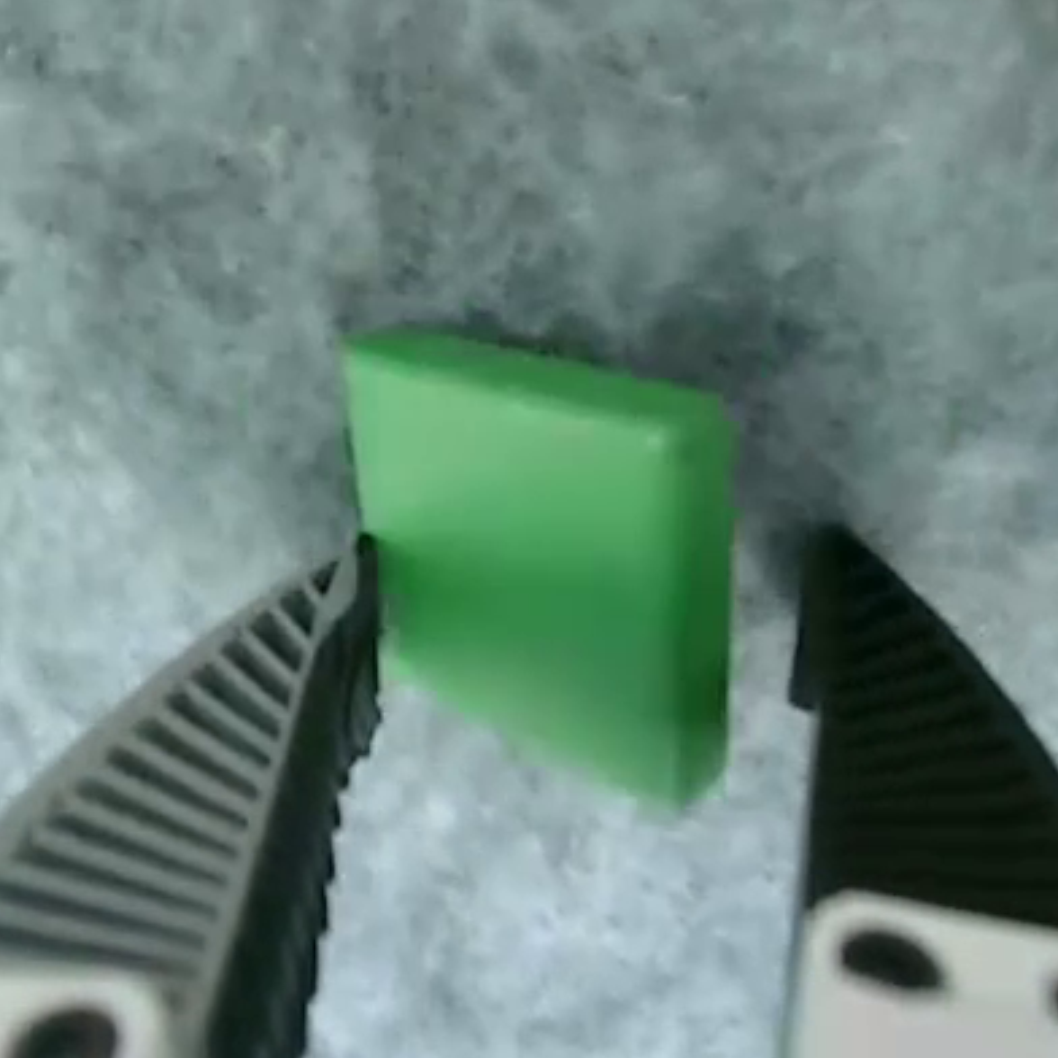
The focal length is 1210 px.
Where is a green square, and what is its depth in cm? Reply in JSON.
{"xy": [546, 495], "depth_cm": 11.0}
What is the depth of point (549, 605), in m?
0.115
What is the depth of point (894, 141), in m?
0.107
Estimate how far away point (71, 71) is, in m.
0.109
